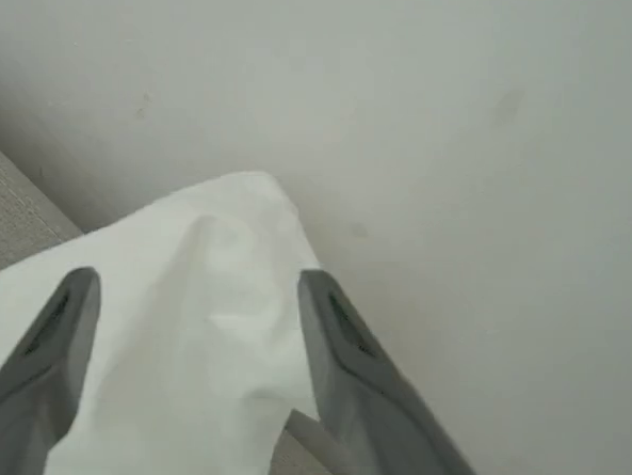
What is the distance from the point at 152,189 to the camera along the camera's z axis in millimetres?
294

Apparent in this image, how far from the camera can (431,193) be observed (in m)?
0.21

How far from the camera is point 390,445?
0.08m

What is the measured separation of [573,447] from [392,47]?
20.5cm

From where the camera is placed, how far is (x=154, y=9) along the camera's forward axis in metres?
0.21

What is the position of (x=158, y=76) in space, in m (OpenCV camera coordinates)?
(-0.074, -0.076, 0.236)

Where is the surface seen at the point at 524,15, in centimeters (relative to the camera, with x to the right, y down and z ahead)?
(5.8, -6.3, 16.0)

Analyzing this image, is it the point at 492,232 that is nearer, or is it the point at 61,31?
the point at 492,232

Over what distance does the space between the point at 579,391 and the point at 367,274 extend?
3.83 inches

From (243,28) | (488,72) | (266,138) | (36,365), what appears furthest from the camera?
(266,138)

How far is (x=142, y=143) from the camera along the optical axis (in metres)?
0.27

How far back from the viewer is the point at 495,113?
0.18 metres

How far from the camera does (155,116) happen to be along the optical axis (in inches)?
10.01

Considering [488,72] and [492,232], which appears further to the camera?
[492,232]

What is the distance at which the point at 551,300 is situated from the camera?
0.22 m

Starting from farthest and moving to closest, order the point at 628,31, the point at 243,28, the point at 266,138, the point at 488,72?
1. the point at 266,138
2. the point at 243,28
3. the point at 488,72
4. the point at 628,31

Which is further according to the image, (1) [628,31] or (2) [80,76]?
(2) [80,76]

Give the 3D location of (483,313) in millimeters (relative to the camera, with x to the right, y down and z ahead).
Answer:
(68, 32, 243)

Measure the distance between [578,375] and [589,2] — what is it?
0.498ft

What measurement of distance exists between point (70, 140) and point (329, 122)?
7.03 inches

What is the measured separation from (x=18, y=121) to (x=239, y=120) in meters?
0.18

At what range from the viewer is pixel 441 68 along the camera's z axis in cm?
18.0

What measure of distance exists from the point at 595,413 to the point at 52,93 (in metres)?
0.31
